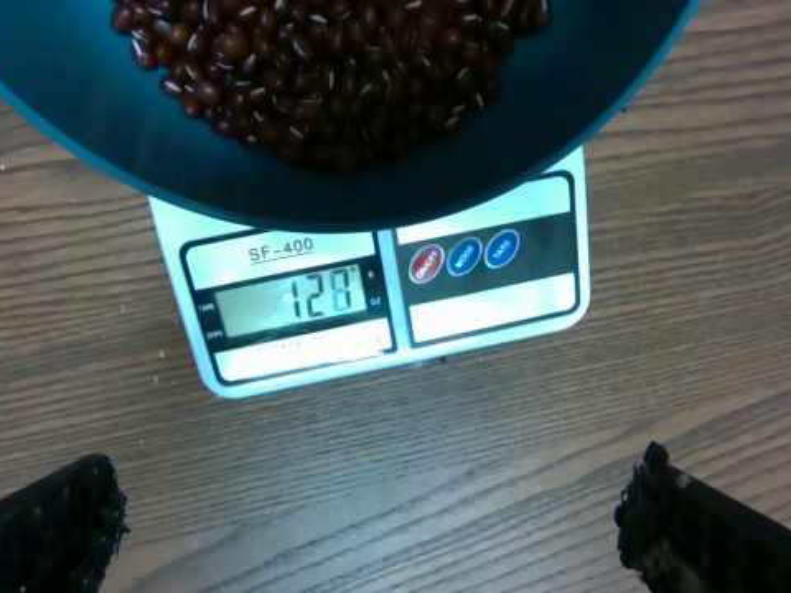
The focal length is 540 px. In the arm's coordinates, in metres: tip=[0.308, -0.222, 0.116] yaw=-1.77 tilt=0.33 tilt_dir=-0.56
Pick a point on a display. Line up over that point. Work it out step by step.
Display: at (313, 295)
Going straight down, the gripper lands at: (348, 344)
Offset right in the picture: about -0.013 m
Offset up in the picture: about 0.020 m
Picture right, in the arm's axes = (cos(yaw), sin(yaw)) = (cos(-1.77), sin(-1.77)) = (-0.198, -0.980)
Picture up, in the arm's axes = (-sin(yaw), cos(yaw)) = (0.980, -0.198)
Move = offset right * picture right + offset up * picture up = -0.013 * (-0.198, -0.980) + 0.020 * (0.980, -0.198) = (0.022, 0.009) m
Goal = tip + move = (0.308, -0.222) + (0.022, 0.009) = (0.330, -0.213) m
Distance to move = sqrt(0.022^2 + 0.009^2) = 0.024 m
Already lined up (within 0.02 m)? 0.024 >= 0.02, so no
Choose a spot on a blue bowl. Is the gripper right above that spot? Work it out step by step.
Blue bowl: at (43, 48)
Going straight down, the gripper lands at: (348, 344)
Offset right in the picture: about -0.070 m
Offset up in the picture: about 0.084 m
Picture right, in the arm's axes = (cos(yaw), sin(yaw)) = (cos(-1.77), sin(-1.77)) = (-0.198, -0.980)
Picture up, in the arm's axes = (-sin(yaw), cos(yaw)) = (0.980, -0.198)
Move = offset right * picture right + offset up * picture up = -0.070 * (-0.198, -0.980) + 0.084 * (0.980, -0.198) = (0.096, 0.052) m
Goal = tip + move = (0.308, -0.222) + (0.096, 0.052) = (0.404, -0.170) m
Distance to move = sqrt(0.096^2 + 0.052^2) = 0.109 m
Lined up (within 0.02 m)? 0.109 >= 0.02, so no
